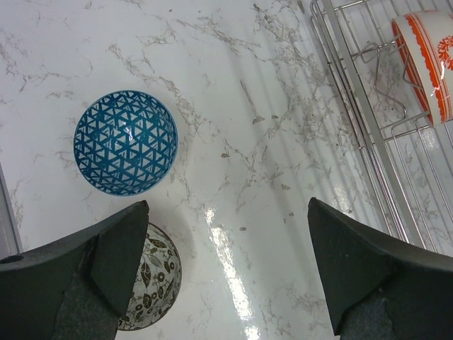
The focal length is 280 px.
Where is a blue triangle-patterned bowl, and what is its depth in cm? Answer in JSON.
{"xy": [126, 134], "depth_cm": 34.8}
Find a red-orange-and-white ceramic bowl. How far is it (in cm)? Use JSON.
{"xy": [423, 33], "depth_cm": 22.5}
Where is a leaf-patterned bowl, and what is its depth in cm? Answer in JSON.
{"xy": [158, 280], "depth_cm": 33.3}
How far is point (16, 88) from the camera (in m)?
0.38
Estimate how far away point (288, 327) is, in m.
0.33
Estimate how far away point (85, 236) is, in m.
0.10
